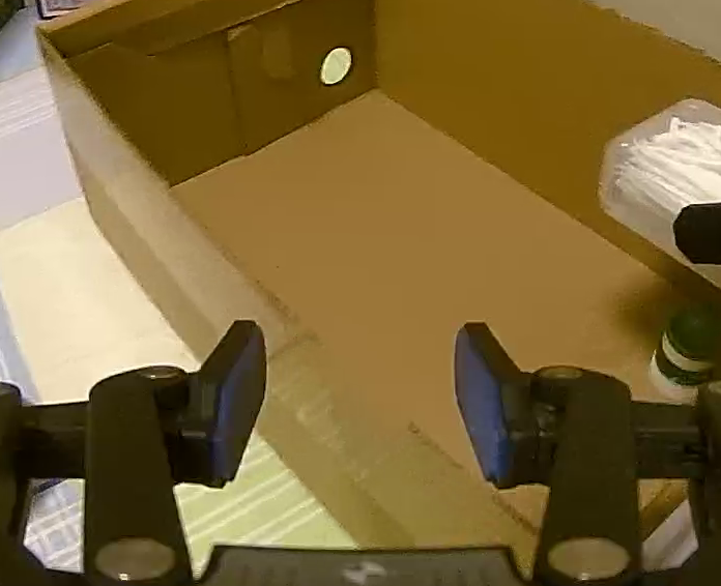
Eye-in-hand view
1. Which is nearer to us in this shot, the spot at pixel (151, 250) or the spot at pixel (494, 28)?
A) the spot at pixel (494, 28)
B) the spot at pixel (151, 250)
B)
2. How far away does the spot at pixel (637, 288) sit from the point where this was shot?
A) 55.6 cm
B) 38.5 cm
B)
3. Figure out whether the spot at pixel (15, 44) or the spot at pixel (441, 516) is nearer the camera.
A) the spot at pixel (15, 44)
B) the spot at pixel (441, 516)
B)
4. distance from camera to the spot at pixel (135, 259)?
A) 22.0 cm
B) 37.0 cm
B)
